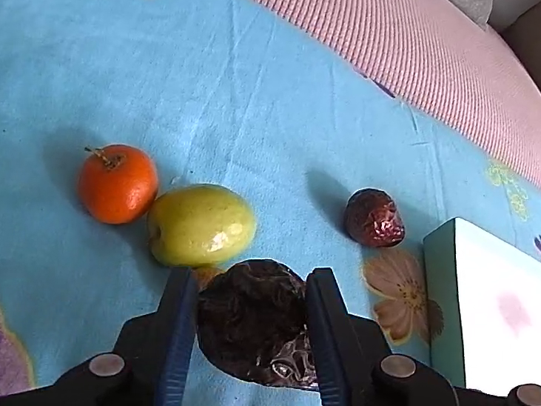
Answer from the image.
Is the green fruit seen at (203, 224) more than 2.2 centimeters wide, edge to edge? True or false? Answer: true
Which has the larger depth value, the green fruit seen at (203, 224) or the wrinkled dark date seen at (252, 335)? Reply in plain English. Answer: My answer is the green fruit.
